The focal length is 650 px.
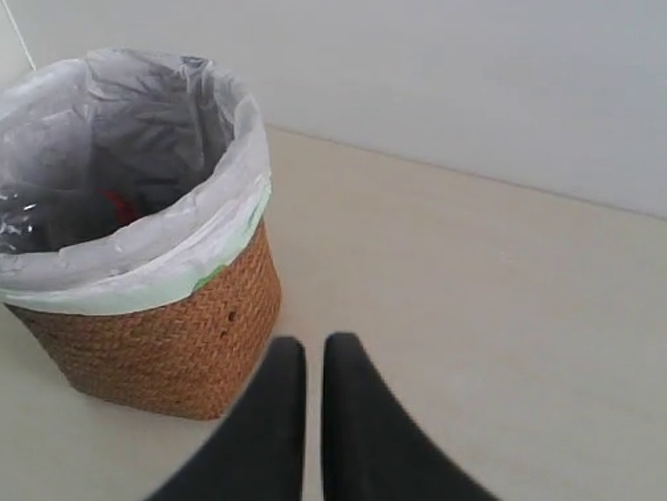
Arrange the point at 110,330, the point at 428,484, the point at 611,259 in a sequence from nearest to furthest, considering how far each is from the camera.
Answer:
the point at 428,484 → the point at 110,330 → the point at 611,259

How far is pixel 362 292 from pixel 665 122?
0.328 metres

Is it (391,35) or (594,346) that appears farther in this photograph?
(391,35)

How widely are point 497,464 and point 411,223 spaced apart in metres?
0.286

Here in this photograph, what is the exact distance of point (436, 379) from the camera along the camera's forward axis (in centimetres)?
58.9

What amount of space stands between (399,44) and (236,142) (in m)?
0.321

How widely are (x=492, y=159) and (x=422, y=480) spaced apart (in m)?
0.709

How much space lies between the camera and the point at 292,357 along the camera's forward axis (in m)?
0.107

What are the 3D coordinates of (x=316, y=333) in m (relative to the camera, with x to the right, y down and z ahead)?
(-0.017, 0.080, 0.638)

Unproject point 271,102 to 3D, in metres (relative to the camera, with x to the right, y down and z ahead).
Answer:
(-0.084, -0.199, 0.866)

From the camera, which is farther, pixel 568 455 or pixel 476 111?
pixel 476 111

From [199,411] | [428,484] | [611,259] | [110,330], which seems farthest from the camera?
[611,259]

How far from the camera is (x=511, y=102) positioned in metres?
0.686

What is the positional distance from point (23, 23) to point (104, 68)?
58.4 centimetres

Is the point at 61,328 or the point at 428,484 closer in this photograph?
the point at 428,484

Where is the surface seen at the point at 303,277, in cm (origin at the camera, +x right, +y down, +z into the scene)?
(-3.2, 2.9, 69.2)

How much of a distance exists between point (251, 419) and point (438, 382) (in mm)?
517

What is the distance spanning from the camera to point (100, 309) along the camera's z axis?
448 mm

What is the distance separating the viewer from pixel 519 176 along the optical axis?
750 millimetres

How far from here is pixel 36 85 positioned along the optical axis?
54.2cm

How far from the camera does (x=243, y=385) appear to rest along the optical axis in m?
0.583

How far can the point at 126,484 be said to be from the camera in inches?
21.58

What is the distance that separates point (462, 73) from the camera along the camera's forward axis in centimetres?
68.8
